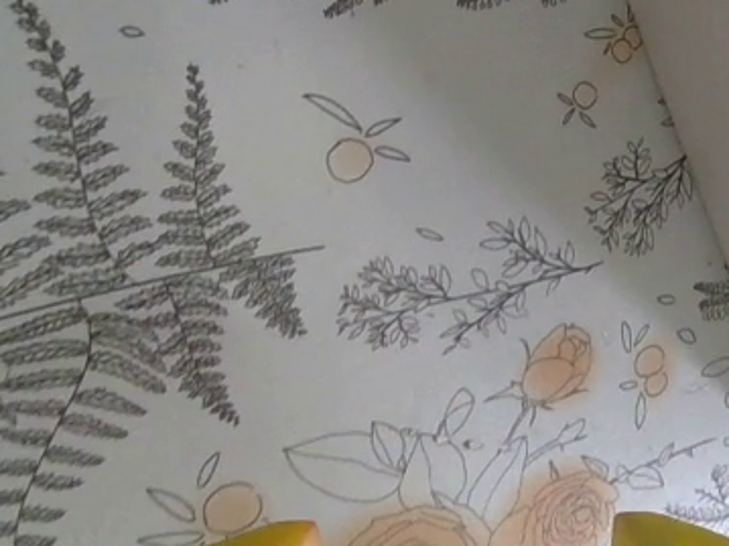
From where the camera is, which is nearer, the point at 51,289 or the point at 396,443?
the point at 51,289

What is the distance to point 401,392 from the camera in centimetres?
15.6

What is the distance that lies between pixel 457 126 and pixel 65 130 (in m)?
0.07

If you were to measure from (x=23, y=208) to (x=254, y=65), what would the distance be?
42 mm

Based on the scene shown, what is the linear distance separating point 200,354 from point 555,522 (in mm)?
92

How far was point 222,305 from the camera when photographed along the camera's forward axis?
140 mm

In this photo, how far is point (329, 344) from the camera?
148 mm

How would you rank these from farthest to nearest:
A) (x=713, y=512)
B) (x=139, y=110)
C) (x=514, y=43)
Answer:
(x=713, y=512) → (x=514, y=43) → (x=139, y=110)

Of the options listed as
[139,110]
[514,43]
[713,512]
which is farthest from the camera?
[713,512]

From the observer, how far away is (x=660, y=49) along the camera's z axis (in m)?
0.15

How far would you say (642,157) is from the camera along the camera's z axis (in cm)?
16.6

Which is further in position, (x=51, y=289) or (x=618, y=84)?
(x=618, y=84)

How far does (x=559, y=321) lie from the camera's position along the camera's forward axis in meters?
0.17

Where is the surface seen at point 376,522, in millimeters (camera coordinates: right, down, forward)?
(3, 50, 160)

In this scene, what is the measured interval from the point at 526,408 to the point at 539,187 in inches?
1.88

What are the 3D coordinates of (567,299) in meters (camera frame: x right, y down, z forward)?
(0.044, 0.006, 0.166)

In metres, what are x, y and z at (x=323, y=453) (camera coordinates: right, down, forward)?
(-0.007, 0.034, 0.153)

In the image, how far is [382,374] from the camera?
154 millimetres

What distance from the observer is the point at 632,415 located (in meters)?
0.18

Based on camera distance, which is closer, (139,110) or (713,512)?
(139,110)

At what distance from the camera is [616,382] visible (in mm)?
176

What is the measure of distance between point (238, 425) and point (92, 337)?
0.098ft

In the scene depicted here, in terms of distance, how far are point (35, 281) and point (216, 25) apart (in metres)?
0.05
